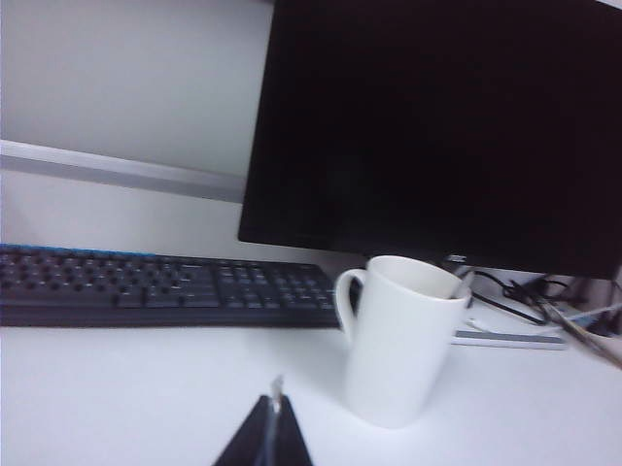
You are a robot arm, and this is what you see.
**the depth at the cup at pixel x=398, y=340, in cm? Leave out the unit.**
32.6

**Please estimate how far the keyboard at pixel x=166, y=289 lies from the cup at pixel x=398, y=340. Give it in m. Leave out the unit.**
0.237

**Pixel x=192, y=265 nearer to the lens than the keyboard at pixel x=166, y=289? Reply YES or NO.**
NO

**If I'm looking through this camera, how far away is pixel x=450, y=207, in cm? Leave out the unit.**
51.1

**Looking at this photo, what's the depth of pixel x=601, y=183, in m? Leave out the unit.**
0.556

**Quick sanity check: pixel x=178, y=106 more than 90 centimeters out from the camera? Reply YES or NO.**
NO

